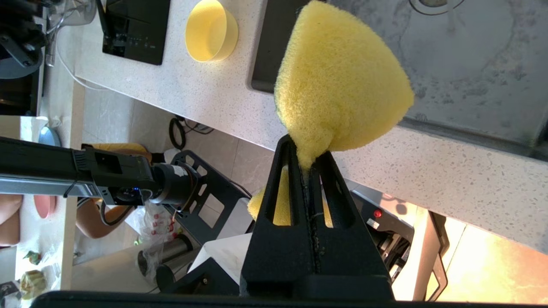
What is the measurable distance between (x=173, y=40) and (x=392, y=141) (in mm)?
567

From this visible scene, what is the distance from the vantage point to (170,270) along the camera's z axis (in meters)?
1.771

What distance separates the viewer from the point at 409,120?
0.571 m

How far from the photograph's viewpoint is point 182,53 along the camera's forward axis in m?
0.655

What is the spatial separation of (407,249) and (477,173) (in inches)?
32.64

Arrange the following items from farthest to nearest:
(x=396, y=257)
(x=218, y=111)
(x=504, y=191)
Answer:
(x=396, y=257), (x=218, y=111), (x=504, y=191)

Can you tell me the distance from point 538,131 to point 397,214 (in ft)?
1.915

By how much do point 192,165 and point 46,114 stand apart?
3.145 ft

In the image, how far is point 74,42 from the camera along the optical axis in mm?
1019

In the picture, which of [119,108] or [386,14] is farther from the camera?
[119,108]

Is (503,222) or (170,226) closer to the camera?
(503,222)

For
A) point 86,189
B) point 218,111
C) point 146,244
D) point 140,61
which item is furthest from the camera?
point 146,244

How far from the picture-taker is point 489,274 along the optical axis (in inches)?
39.87

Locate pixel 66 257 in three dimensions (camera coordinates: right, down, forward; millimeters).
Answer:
(-919, 454, 1226)

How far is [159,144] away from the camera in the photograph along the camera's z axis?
84.28 inches

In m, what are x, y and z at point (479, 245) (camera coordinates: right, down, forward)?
(0.800, 0.342, 1.032)

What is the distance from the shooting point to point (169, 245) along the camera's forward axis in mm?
1987

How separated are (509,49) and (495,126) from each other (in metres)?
0.139

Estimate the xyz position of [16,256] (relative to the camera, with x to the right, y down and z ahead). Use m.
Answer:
(-1.487, 0.584, 1.603)

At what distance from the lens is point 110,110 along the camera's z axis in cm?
260.9

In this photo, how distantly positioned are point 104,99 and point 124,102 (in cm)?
40.9

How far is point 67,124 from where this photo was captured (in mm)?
1054

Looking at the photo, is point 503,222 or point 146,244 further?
point 146,244
